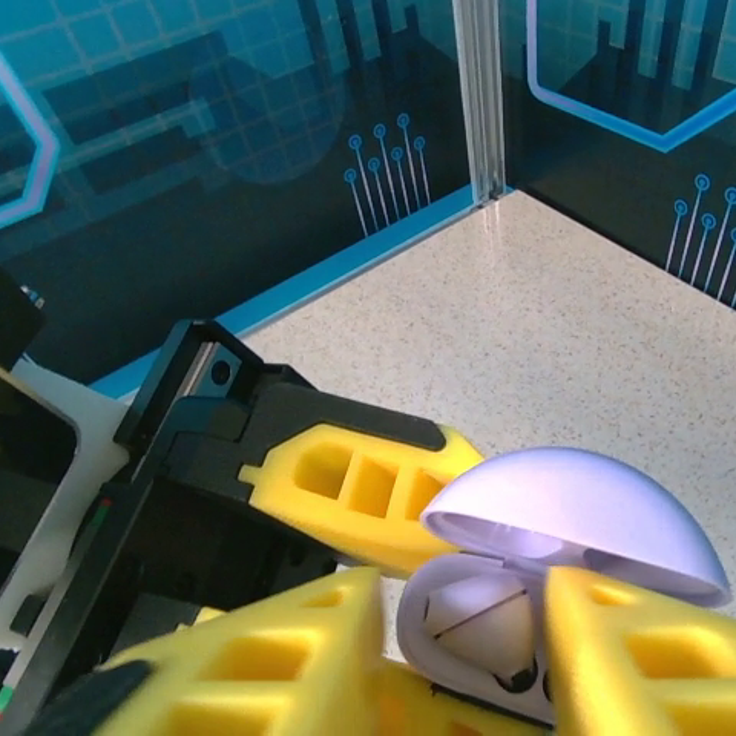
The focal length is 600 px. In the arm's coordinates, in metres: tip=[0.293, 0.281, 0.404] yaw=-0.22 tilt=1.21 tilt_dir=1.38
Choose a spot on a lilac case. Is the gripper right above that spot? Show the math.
Lilac case: pixel (607, 514)
Spot straight below the gripper: (465, 598)
Error right in the picture ≈ 0.022 m
Error up in the picture ≈ 0.006 m
Picture right, in the arm's axes = (cos(yaw), sin(yaw)) = (cos(-0.22), sin(-0.22)) = (0.976, -0.218)
Picture up, in the arm's axes = (-sin(yaw), cos(yaw)) = (0.218, 0.976)
Move = error right × picture right + error up × picture up = 0.022 × (0.976, -0.218) + 0.006 × (0.218, 0.976) = (0.023, 0.001) m
Target = tip + move = (0.293, 0.281) + (0.023, 0.001) = (0.316, 0.282) m
Length of the move = √(0.023² + 0.001²) = 0.023 m
Lined up (within 0.02 m)? 0.023 ≥ 0.02, so no
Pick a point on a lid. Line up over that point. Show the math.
Lid: pixel (577, 514)
Spot straight below the gripper: (465, 598)
Error right in the picture ≈ 0.017 m
Error up in the picture ≈ 0.006 m
Picture right, in the arm's axes = (cos(yaw), sin(yaw)) = (cos(-0.22), sin(-0.22)) = (0.976, -0.218)
Picture up, in the arm's axes = (-sin(yaw), cos(yaw)) = (0.218, 0.976)
Move = error right × picture right + error up × picture up = 0.017 × (0.976, -0.218) + 0.006 × (0.218, 0.976) = (0.018, 0.002) m
Target = tip + move = (0.293, 0.281) + (0.018, 0.002) = (0.311, 0.283) m
Length of the move = √(0.018² + 0.002²) = 0.018 m
Lined up before the move (within 0.02 m)? 0.018 < 0.02, so yes
